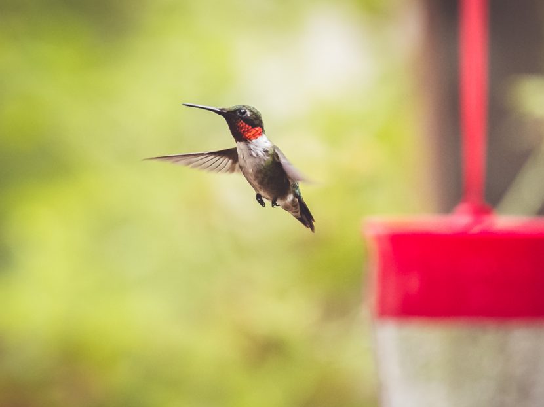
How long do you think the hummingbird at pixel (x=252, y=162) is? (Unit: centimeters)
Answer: 8.3 cm
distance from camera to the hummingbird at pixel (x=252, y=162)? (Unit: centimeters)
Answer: 50.4 cm
